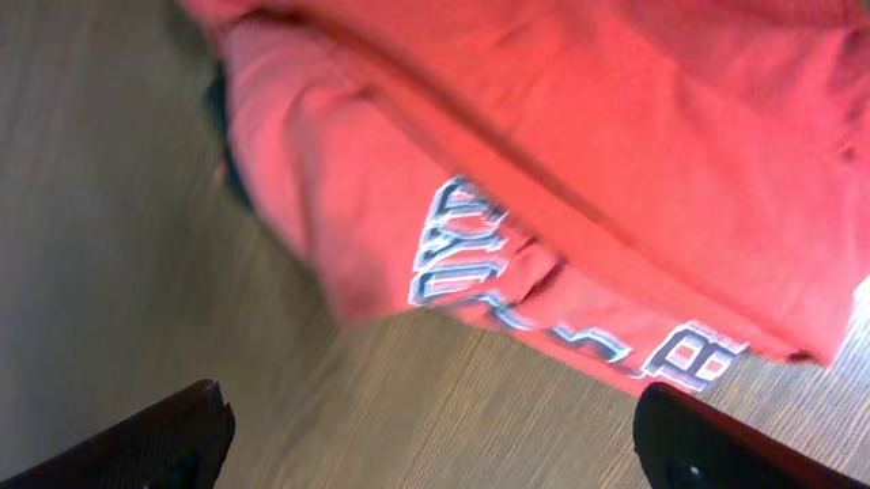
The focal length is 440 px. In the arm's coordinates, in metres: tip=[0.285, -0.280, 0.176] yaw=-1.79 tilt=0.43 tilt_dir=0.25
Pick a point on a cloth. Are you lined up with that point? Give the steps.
Cloth: at (659, 141)
Going straight down, the gripper lands at: (486, 297)
Gap right in the image ≈ 0.085 m
Gap up in the image ≈ 0.080 m
Image right, in the arm's axes = (cos(yaw), sin(yaw)) = (cos(-1.79), sin(-1.79)) = (-0.217, -0.976)
Image up, in the arm's axes = (-sin(yaw), cos(yaw)) = (0.976, -0.217)
Move = gap right × image right + gap up × image up = 0.085 × (-0.217, -0.976) + 0.080 × (0.976, -0.217) = (0.060, -0.100) m
Target = tip + move = (0.285, -0.280) + (0.060, -0.100) = (0.345, -0.380) m
Distance to move = √(0.060² + (-0.100)²) = 0.117 m
Lined up (within 0.02 m)? 0.117 ≥ 0.02, so no
